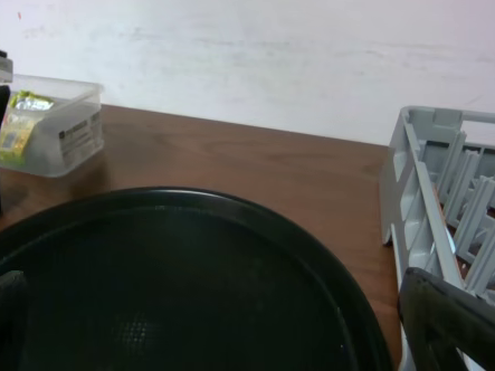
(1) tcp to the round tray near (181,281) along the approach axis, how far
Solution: 7.2 in
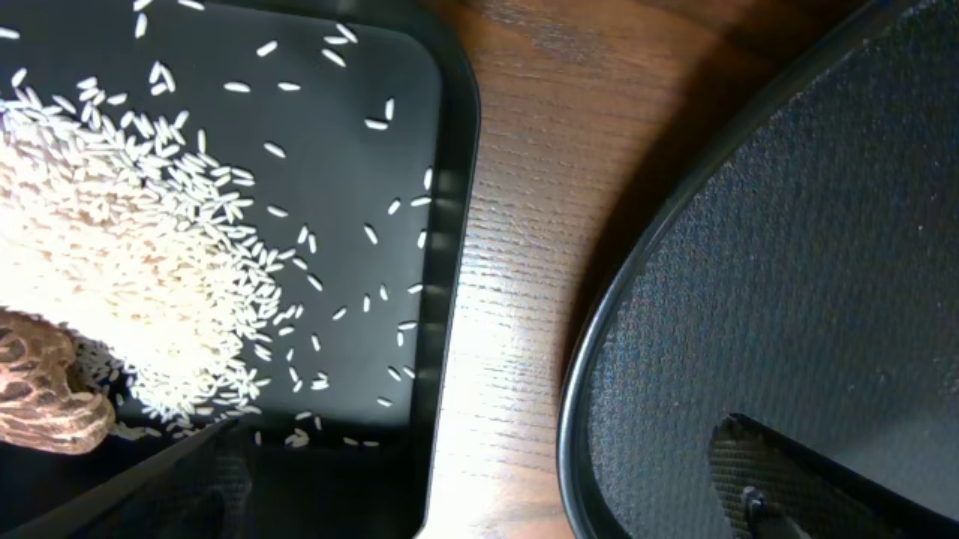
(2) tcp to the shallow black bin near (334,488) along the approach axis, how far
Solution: 2.6 in
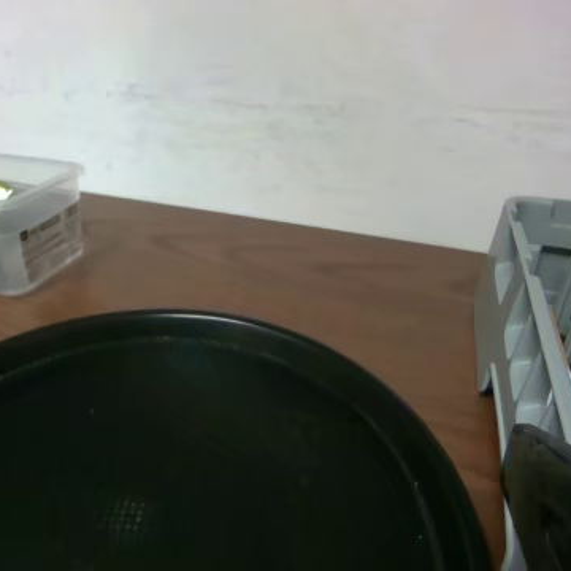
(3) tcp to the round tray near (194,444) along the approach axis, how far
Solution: 7.2 in
